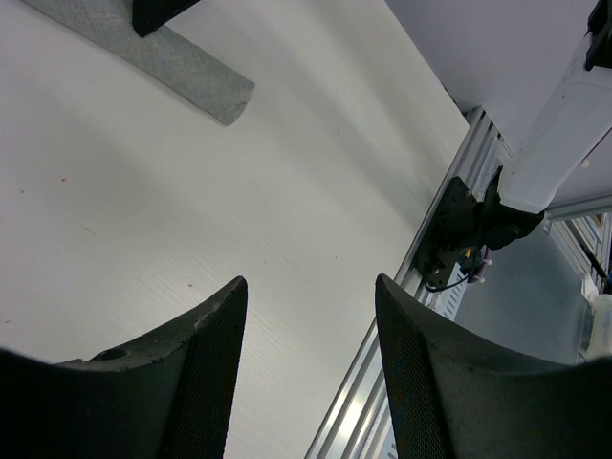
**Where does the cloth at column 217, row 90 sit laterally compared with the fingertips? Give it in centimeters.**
9.6 cm to the left

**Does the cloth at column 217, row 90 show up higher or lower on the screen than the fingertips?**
higher

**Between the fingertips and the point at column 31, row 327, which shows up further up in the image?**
the fingertips

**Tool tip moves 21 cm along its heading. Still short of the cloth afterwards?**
yes

